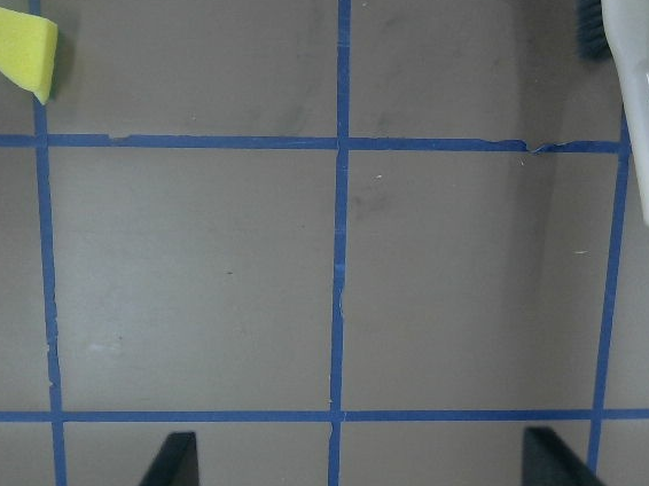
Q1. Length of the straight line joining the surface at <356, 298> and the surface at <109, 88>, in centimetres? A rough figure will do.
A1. Around 27 cm

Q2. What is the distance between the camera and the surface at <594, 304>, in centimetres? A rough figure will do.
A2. Around 47 cm

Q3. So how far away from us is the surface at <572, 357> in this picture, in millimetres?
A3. Around 475 mm

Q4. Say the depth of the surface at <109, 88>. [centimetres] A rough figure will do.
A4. Around 43 cm

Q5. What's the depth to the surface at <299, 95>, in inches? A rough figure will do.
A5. Around 17 in

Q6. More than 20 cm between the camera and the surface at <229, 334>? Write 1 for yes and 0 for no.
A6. 1

